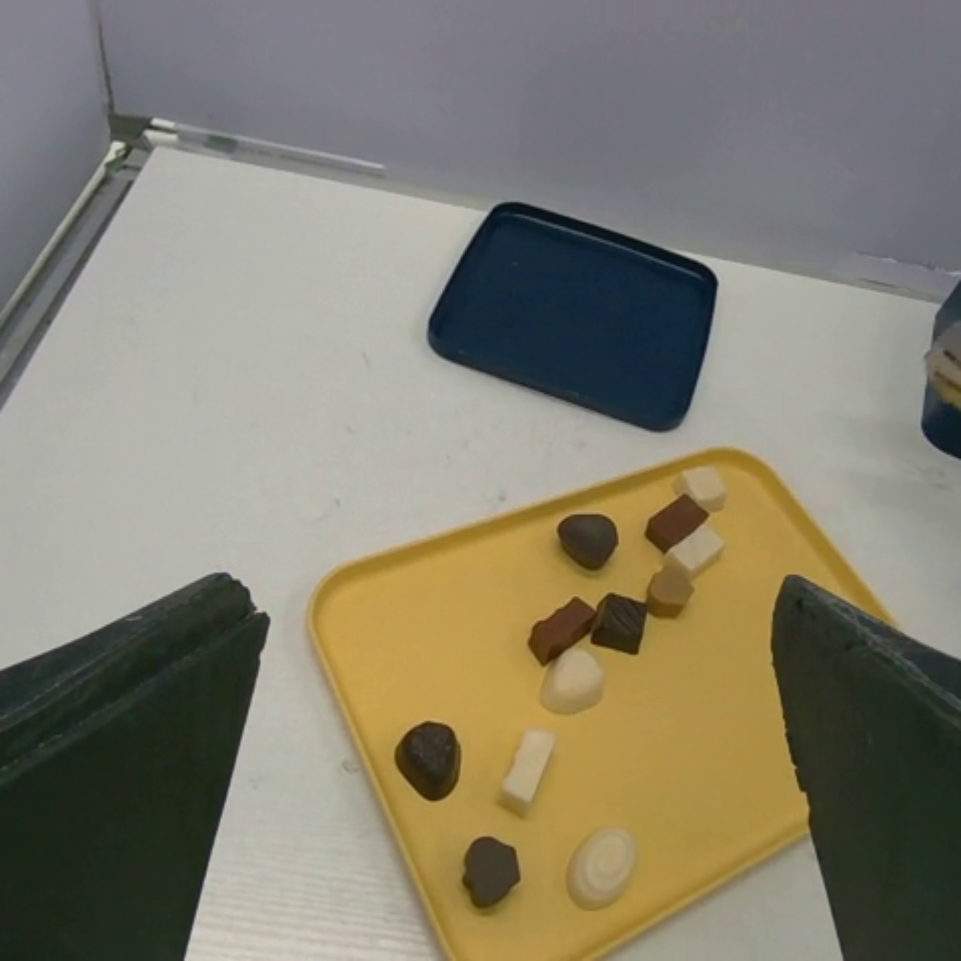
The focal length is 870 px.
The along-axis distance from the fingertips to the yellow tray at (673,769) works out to 8 cm.
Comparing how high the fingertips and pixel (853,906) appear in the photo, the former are higher.
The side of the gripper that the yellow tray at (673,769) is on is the right.
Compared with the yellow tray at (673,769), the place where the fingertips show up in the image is higher.
